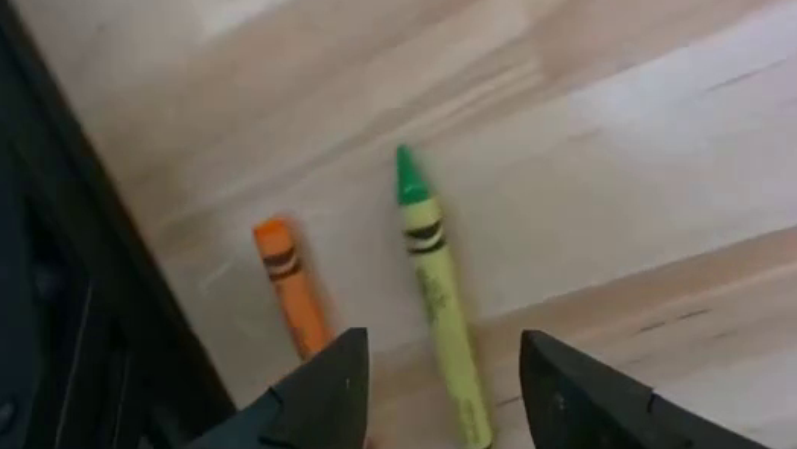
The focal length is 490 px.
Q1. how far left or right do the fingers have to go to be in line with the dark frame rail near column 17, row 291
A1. 9.4 centimetres left

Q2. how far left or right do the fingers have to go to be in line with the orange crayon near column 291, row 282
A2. 3.8 centimetres left

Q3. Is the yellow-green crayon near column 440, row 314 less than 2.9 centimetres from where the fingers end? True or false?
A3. true

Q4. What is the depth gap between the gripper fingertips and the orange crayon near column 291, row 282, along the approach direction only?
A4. approx. 2.0 centimetres

